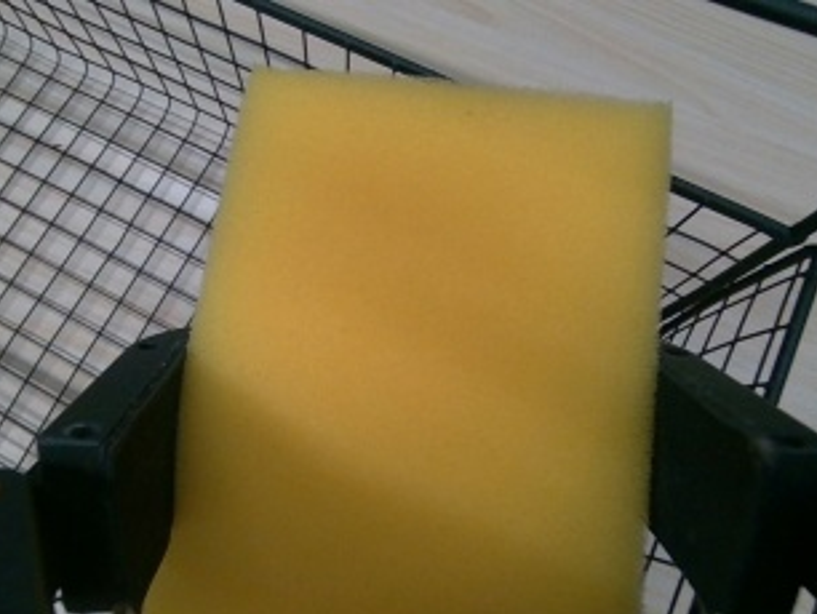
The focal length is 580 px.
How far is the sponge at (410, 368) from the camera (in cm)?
8.4
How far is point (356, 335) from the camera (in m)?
0.083
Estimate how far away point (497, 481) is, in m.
0.079
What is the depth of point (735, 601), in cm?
6.7
